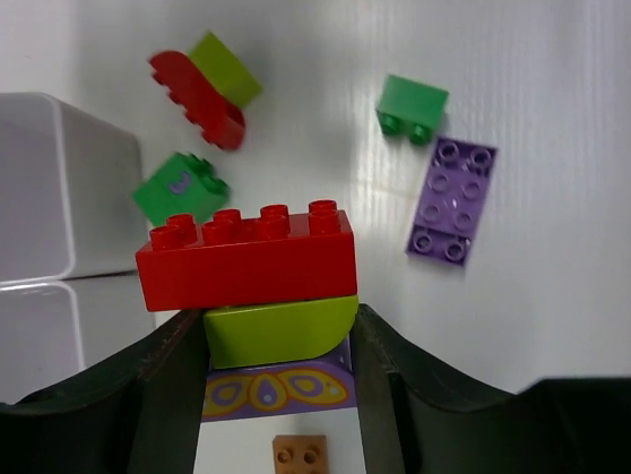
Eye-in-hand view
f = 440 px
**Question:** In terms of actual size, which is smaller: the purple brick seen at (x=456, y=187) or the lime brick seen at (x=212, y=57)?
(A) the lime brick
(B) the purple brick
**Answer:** (A)

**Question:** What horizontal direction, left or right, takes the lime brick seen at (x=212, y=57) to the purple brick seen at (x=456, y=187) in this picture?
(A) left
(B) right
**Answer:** (B)

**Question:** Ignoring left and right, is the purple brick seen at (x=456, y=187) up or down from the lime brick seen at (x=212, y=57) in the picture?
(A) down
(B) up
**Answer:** (A)

